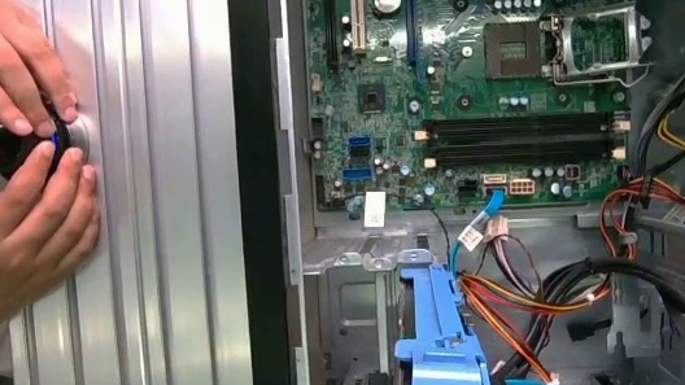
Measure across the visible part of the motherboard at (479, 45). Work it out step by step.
True span ~ 24.3 cm
Endpoints: (307, 52), (627, 39)
Apparent span = sqrt((627 - 307)**2 + (52 - 39)**2) = 320 px
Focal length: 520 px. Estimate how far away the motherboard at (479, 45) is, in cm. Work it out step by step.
Depth = focal length * true span / apparent span = 520 * 24.3 / 320 = 39.5 cm
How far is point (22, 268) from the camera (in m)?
0.386
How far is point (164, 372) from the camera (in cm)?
43.1
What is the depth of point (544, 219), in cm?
40.8
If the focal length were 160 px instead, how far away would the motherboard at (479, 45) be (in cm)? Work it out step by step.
Depth = focal length * true span / apparent span = 160 * 24.3 / 320 = 12.2 cm
